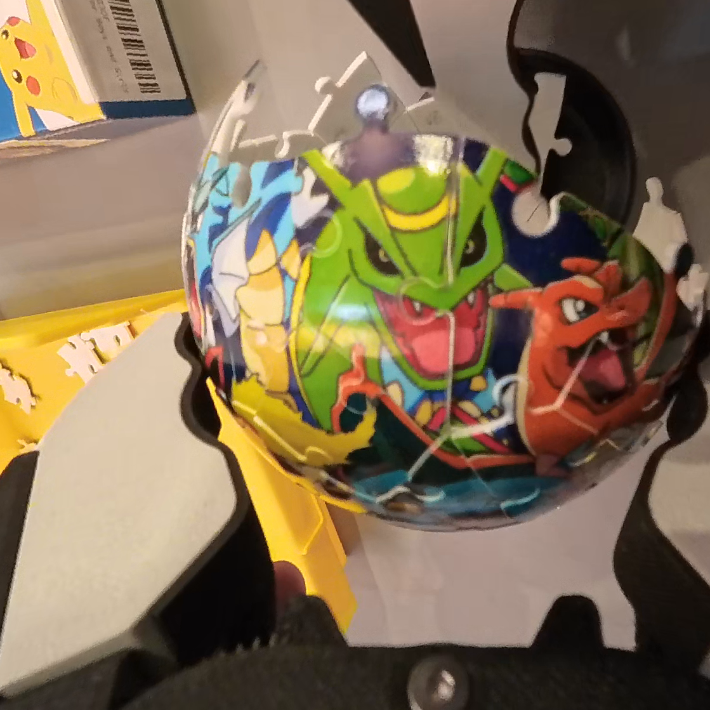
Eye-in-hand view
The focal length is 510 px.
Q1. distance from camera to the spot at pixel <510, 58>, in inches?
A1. 4.4 inches

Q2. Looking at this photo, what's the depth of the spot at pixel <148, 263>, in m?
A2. 0.297 metres

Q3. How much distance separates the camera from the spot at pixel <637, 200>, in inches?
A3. 6.6 inches

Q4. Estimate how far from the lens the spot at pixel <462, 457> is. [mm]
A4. 79 millimetres

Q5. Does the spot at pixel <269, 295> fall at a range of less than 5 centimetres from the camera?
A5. no

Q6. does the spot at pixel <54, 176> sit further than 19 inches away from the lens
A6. no

